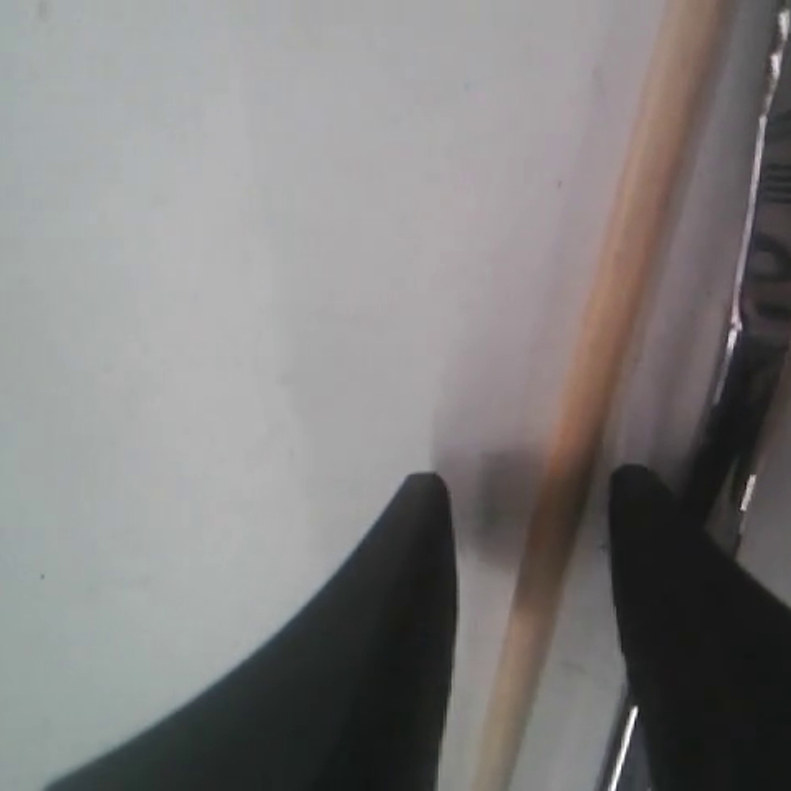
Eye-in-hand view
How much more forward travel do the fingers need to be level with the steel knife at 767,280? about 0.4 inches
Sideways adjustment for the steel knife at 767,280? 1.3 inches to the right
